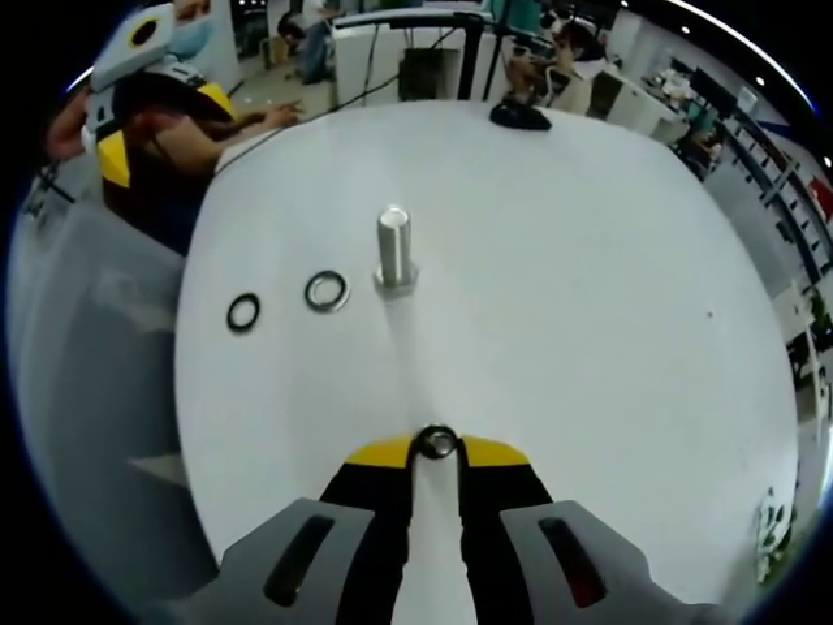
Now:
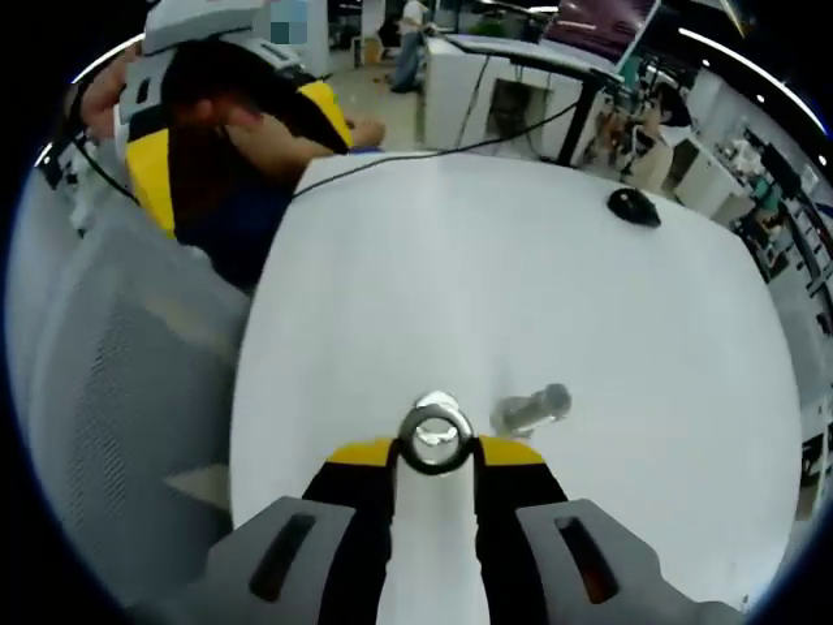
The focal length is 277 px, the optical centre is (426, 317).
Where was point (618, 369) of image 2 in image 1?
[510, 233]
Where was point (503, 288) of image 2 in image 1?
[381, 192]
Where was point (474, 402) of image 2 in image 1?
[361, 278]
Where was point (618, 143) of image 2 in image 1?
[533, 86]
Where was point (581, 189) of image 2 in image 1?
[465, 112]
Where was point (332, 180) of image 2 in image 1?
[239, 157]
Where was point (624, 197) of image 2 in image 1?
[504, 107]
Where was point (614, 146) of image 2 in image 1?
[532, 91]
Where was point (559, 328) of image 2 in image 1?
[437, 210]
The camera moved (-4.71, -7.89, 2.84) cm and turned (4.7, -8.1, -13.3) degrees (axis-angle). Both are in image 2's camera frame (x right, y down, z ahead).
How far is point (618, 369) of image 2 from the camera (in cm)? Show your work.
Match in image 1: (510, 233)
Lens distortion: too large to triangulate
Estimated depth: about 19.6 cm
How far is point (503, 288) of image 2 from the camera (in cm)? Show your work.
Match in image 1: (381, 192)
Lens distortion: too large to triangulate
Estimated depth: about 23.0 cm
